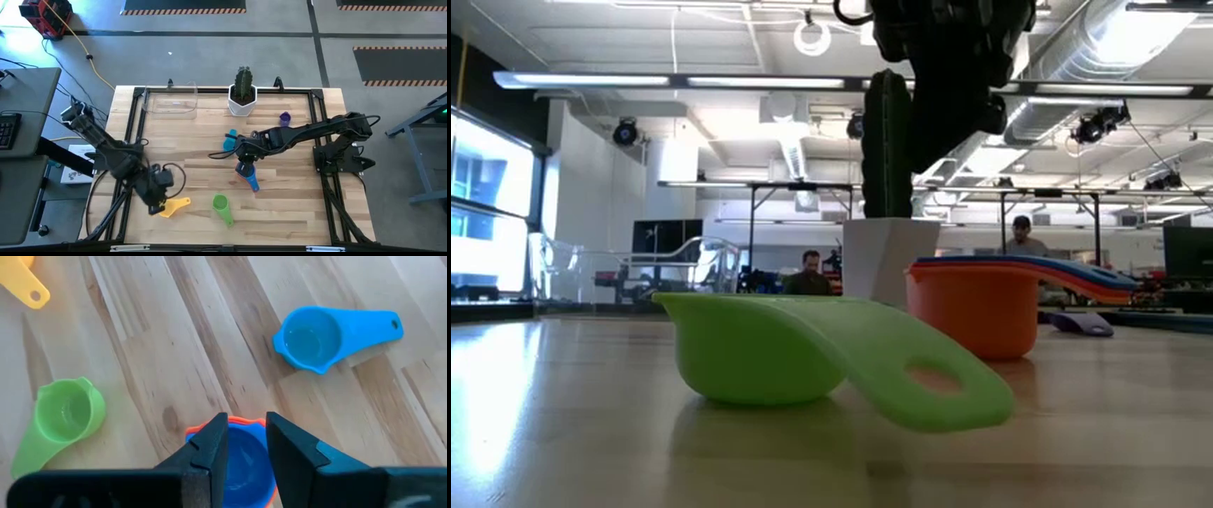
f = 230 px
what correction lines the end effector up with the light blue cup at pixel <328, 334>? horizontal and vertical
A) right by 0.09 metres, down by 0.02 metres
B) right by 0.09 metres, up by 0.02 metres
C) left by 0.09 metres, down by 0.02 metres
D) left by 0.09 metres, up by 0.02 metres
B) right by 0.09 metres, up by 0.02 metres
Figure out the distance from the fingertips to the dark blue cup at pixel <241, 461>.
A) 0.08 metres
B) 0.12 metres
B) 0.12 metres
find the forward offset of the light blue cup at pixel <328, 334> from the fingertips along the gripper's pointing direction
A) 0.24 metres
B) 0.42 metres
C) 0.07 metres
D) 0.13 metres
D) 0.13 metres
